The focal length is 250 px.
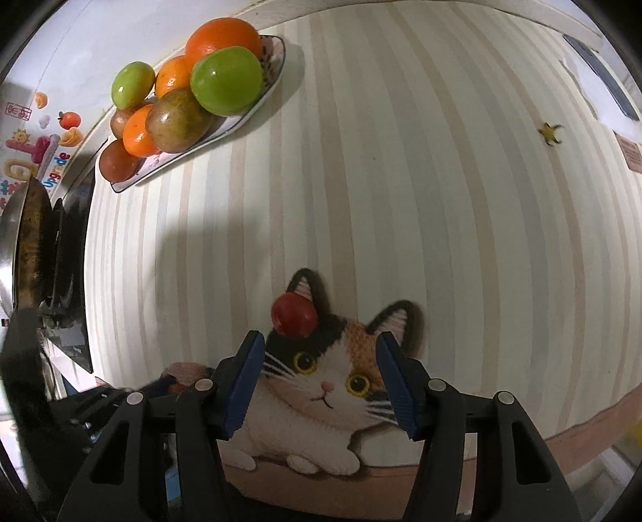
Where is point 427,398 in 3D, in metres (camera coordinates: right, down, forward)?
(0.034, 0.039, 0.065)

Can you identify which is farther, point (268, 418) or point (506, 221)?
point (268, 418)

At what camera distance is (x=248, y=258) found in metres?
0.18

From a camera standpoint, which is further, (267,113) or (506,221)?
(267,113)

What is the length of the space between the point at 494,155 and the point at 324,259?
5.75 inches

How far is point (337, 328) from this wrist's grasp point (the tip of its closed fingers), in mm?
30

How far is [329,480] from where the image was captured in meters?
0.15

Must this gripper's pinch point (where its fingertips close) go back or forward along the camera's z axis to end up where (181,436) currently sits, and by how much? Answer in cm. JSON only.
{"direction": "back", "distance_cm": 8.2}

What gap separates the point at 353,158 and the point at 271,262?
0.308ft

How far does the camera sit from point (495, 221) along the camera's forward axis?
129 mm

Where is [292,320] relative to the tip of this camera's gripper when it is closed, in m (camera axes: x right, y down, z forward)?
(-0.017, -0.009, 0.015)

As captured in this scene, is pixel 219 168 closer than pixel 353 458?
No

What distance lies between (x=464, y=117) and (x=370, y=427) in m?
0.23

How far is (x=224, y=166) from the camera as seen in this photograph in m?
0.19

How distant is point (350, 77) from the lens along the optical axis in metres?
0.16

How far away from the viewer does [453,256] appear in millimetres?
138

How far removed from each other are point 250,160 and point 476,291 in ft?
0.63

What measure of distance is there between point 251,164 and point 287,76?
0.10m

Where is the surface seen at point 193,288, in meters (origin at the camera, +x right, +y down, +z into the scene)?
(-0.110, 0.013, 0.196)

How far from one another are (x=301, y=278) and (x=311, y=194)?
0.06 m

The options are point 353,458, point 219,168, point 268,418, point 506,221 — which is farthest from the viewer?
point 219,168

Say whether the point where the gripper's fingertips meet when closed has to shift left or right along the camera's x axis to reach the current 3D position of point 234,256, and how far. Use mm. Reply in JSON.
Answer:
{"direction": "left", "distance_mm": 67}

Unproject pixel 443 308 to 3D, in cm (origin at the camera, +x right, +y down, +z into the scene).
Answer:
(7.6, 2.2, 13.8)

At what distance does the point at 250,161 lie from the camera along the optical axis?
18.4 cm

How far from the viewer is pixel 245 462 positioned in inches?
6.89

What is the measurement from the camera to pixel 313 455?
15.6cm

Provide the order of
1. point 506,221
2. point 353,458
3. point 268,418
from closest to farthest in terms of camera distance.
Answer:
1. point 506,221
2. point 353,458
3. point 268,418
